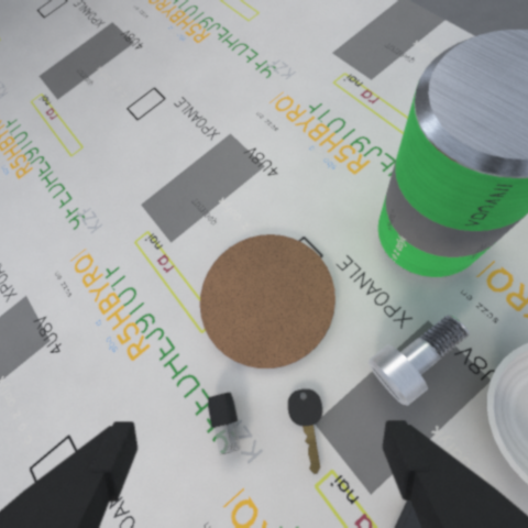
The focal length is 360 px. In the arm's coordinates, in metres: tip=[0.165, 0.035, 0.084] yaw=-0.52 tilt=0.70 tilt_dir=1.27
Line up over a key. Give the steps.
Key: pixel (307, 419)
Spot straight below the gripper: (291, 415)
Error right in the picture ≈ 0.010 m
Error up in the picture ≈ -0.003 m
Picture right, in the arm's axes = (cos(yaw), sin(yaw)) = (cos(-0.52), sin(-0.52)) = (0.868, -0.497)
Picture up, in the arm's axes = (-sin(yaw), cos(yaw)) = (0.497, 0.868)
Move = error right × picture right + error up × picture up = 0.010 × (0.868, -0.497) + (-0.003) × (0.497, 0.868) = (0.007, -0.008) m
Target = tip + move = (0.165, 0.035) + (0.007, -0.008) = (0.172, 0.027) m
Length of the move = √(0.007² + (-0.008)²) = 0.011 m
Lined up before moving (within 0.02 m)? 0.011 < 0.02, so yes
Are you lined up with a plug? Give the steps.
Plug: pixel (224, 421)
Spot straight below the gripper: (291, 415)
Error right in the picture ≈ -0.038 m
Error up in the picture ≈ -0.004 m
Picture right, in the arm's axes = (cos(yaw), sin(yaw)) = (cos(-0.52), sin(-0.52)) = (0.868, -0.497)
Picture up, in the arm's axes = (-sin(yaw), cos(yaw)) = (0.497, 0.868)
Move = error right × picture right + error up × picture up = -0.038 × (0.868, -0.497) + (-0.004) × (0.497, 0.868) = (-0.035, 0.015) m
Target = tip + move = (0.165, 0.035) + (-0.035, 0.015) = (0.130, 0.050) m
Length of the move = √((-0.035)² + 0.015²) = 0.038 m
Lined up (within 0.02 m)? 0.038 ≥ 0.02, so no
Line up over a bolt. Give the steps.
Bolt: pixel (416, 359)
Spot straight below the gripper: (291, 415)
Error right in the picture ≈ 0.070 m
Error up in the picture ≈ 0.030 m
Picture right, in the arm's axes = (cos(yaw), sin(yaw)) = (cos(-0.52), sin(-0.52)) = (0.868, -0.497)
Picture up, in the arm's axes = (-sin(yaw), cos(yaw)) = (0.497, 0.868)
Move = error right × picture right + error up × picture up = 0.070 × (0.868, -0.497) + 0.030 × (0.497, 0.868) = (0.076, -0.009) m
Target = tip + move = (0.165, 0.035) + (0.076, -0.009) = (0.241, 0.026) m
Length of the move = √(0.076² + (-0.009)²) = 0.077 m
Lined up before moving (within 0.02 m)? 0.077 ≥ 0.02, so no
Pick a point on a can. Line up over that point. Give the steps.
Can: pixel (490, 144)
Spot straight below the gripper: (291, 415)
Error right in the picture ≈ 0.082 m
Error up in the picture ≈ 0.092 m
Picture right, in the arm's axes = (cos(yaw), sin(yaw)) = (cos(-0.52), sin(-0.52)) = (0.868, -0.497)
Picture up, in the arm's axes = (-sin(yaw), cos(yaw)) = (0.497, 0.868)
Move = error right × picture right + error up × picture up = 0.082 × (0.868, -0.497) + 0.092 × (0.497, 0.868) = (0.117, 0.039) m
Target = tip + move = (0.165, 0.035) + (0.117, 0.039) = (0.282, 0.074) m
Length of the move = √(0.117² + 0.039²) = 0.123 m
Lined up before moving (within 0.02 m)? 0.123 ≥ 0.02, so no
